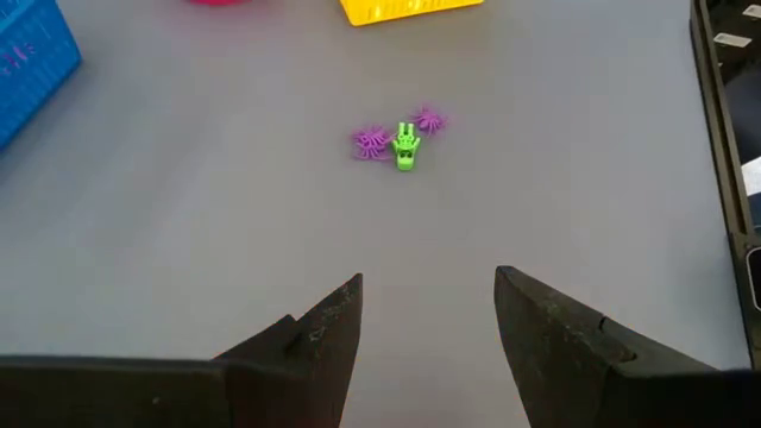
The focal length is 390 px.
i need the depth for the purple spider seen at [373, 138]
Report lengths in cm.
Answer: ~27 centimetres.
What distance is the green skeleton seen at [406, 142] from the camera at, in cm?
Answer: ~27 centimetres.
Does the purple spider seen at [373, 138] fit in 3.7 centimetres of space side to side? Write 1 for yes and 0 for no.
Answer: 1
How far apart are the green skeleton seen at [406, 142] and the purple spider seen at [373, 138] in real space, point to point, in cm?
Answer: ~2 centimetres.
